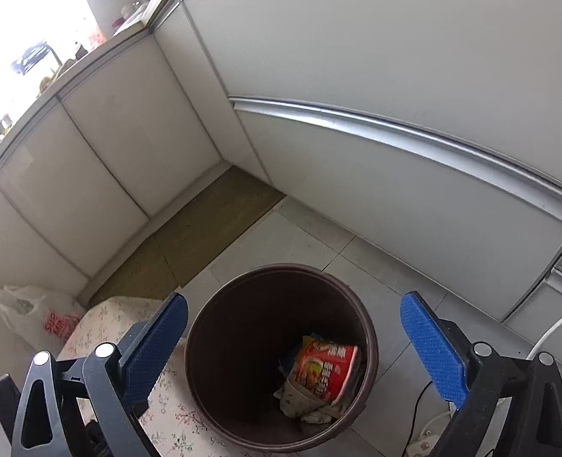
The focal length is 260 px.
Which is nearer in depth, the spot at pixel (x=468, y=110) or the spot at pixel (x=117, y=275)? Answer: the spot at pixel (x=468, y=110)
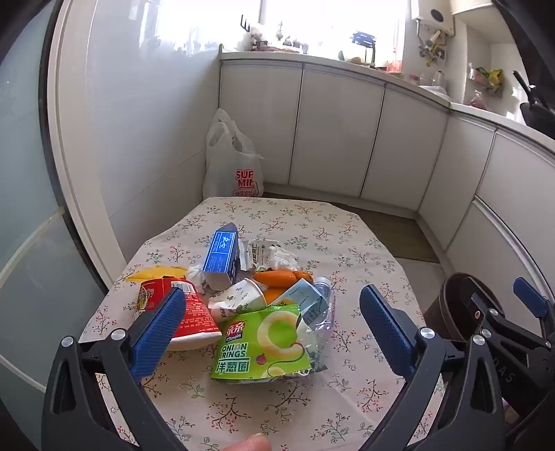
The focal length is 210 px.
Which is nearer in depth, the spot at pixel (x=178, y=123) or the spot at pixel (x=267, y=193)? Answer: the spot at pixel (x=178, y=123)
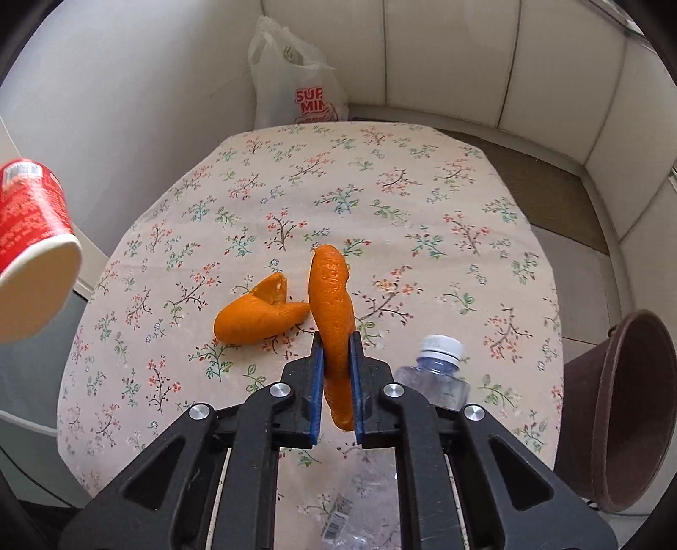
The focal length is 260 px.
Which is nearer in depth, the spot at pixel (x=163, y=426) or the spot at pixel (x=234, y=254)? Answer: the spot at pixel (x=163, y=426)
